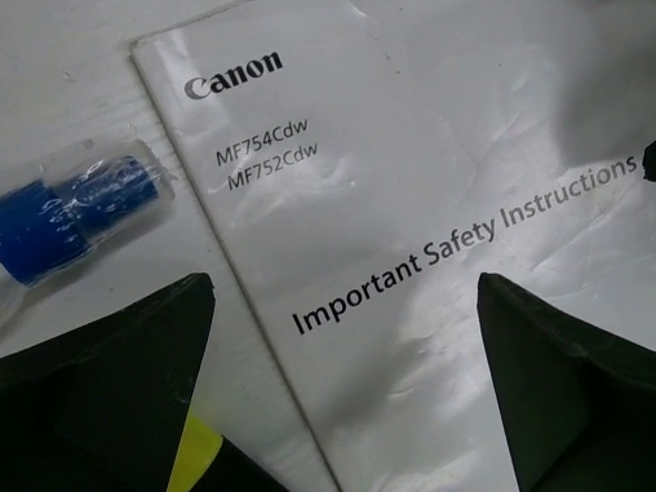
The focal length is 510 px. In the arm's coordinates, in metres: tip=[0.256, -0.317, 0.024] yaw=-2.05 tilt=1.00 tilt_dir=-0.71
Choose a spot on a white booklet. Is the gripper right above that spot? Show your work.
White booklet: pixel (429, 115)
Spot straight below the gripper: (325, 282)
Error right in the picture ~ 0.038 m
Error up in the picture ~ 0.058 m
Picture right, in the arm's axes = (cos(yaw), sin(yaw)) = (cos(-2.05), sin(-2.05)) = (-0.461, -0.887)
Picture up, in the arm's axes = (-sin(yaw), cos(yaw)) = (0.887, -0.461)
Move = error right * picture right + error up * picture up = 0.038 * (-0.461, -0.887) + 0.058 * (0.887, -0.461) = (0.034, -0.060) m
Goal = tip + move = (0.256, -0.317) + (0.034, -0.060) = (0.290, -0.377) m
Length of the move = sqrt(0.034**2 + (-0.060)**2) = 0.069 m
Lined up (within 0.02 m)? 0.069 >= 0.02, so no
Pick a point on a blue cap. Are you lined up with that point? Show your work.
Blue cap: pixel (39, 227)
Spot straight below the gripper: (325, 282)
Error right in the picture ~ -0.076 m
Error up in the picture ~ 0.014 m
Picture right, in the arm's axes = (cos(yaw), sin(yaw)) = (cos(-2.05), sin(-2.05)) = (-0.461, -0.887)
Picture up, in the arm's axes = (-sin(yaw), cos(yaw)) = (0.887, -0.461)
Move = error right * picture right + error up * picture up = -0.076 * (-0.461, -0.887) + 0.014 * (0.887, -0.461) = (0.047, 0.061) m
Goal = tip + move = (0.256, -0.317) + (0.047, 0.061) = (0.303, -0.256) m
Length of the move = sqrt(0.047**2 + 0.061**2) = 0.077 m
Lined up (within 0.02 m)? 0.077 >= 0.02, so no
